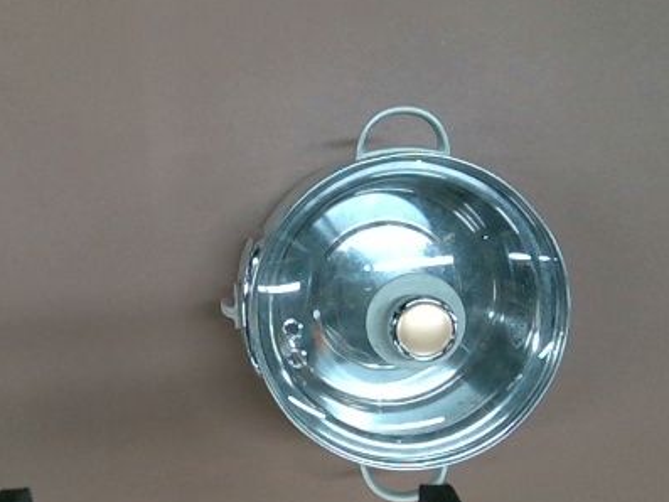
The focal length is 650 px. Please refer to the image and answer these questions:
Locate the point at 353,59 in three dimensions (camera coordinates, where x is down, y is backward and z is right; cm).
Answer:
(-17.8, -61.4, 1.6)

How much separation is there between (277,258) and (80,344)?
243 millimetres

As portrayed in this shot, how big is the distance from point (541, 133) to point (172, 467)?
18.82 inches

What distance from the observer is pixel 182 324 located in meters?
0.62

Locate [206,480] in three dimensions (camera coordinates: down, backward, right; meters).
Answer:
(0.227, -0.628, -0.126)

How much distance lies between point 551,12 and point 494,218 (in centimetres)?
23.2

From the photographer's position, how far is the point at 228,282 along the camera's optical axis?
617 millimetres

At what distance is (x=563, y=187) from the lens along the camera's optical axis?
64.1cm

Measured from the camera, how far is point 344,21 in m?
0.61

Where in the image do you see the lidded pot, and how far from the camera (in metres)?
[410,327], 0.445 metres

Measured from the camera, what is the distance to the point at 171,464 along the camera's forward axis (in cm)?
62.4

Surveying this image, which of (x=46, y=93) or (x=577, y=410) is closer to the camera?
(x=46, y=93)

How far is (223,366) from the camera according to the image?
62.2 centimetres

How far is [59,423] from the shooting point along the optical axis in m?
0.61

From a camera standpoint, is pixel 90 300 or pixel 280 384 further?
pixel 90 300

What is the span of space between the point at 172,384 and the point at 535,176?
39.9 cm

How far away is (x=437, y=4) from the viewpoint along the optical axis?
618mm

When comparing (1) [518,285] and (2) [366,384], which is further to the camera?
(2) [366,384]
